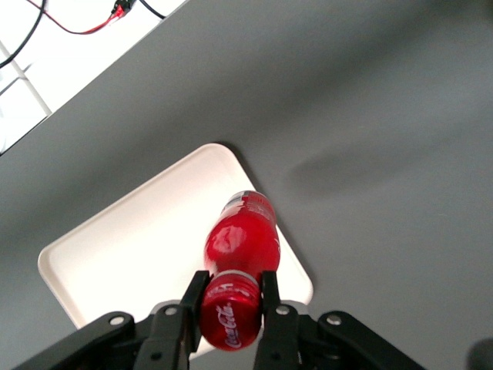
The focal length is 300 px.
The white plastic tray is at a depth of 0.438 m.
